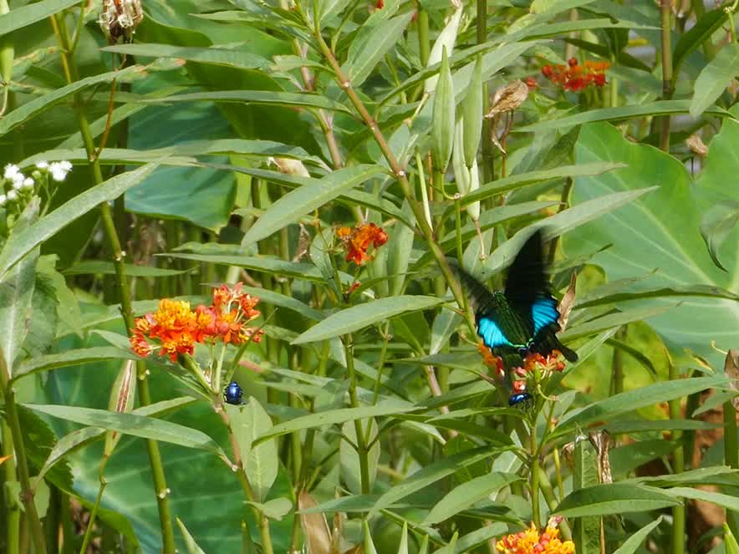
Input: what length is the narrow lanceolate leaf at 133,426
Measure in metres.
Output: 0.109 m
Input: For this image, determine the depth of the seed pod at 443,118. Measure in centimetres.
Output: 115.7 cm
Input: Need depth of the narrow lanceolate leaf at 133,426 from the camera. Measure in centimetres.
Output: 114.6 cm
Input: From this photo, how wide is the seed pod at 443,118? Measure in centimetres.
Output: 1.4 cm
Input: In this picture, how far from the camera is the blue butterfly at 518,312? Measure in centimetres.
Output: 117.2 cm
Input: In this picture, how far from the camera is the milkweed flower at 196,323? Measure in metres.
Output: 1.124 m
